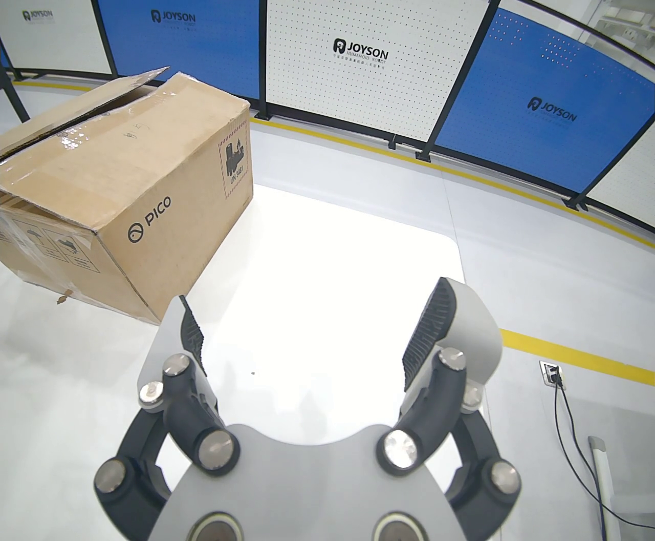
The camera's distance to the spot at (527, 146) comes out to 2.0 meters.
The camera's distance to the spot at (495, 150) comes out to 2.1 meters.
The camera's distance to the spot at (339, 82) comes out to 2.0 meters.
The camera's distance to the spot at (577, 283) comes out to 1.5 meters.
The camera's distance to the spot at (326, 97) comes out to 2.1 meters.
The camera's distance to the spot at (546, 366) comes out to 1.1 meters.
